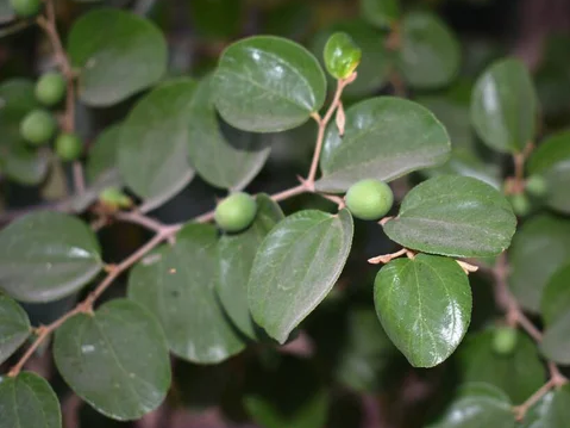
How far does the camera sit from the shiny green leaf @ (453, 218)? 308 millimetres
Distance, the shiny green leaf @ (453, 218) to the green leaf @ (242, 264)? 72 millimetres
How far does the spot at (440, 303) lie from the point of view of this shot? 295 millimetres
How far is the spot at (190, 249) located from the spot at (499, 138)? 126 millimetres
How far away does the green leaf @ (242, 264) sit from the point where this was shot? 336 millimetres
